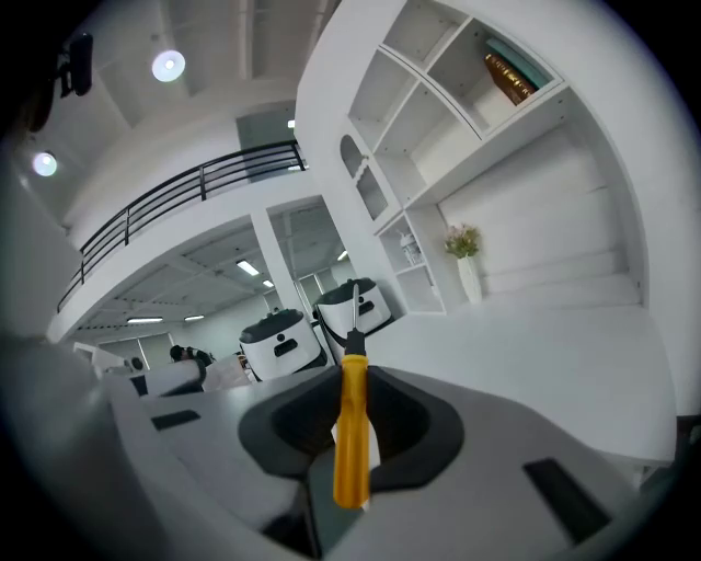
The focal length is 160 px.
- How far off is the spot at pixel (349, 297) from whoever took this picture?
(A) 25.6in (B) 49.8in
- B
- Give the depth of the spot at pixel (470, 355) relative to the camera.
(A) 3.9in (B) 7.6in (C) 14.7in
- C
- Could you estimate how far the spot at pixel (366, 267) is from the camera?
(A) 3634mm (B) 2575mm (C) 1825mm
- C
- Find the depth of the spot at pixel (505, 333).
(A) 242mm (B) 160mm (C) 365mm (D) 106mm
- C
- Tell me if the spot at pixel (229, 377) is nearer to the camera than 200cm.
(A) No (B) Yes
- B
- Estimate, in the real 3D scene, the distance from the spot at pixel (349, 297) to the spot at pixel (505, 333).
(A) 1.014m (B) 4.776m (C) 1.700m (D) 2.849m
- A
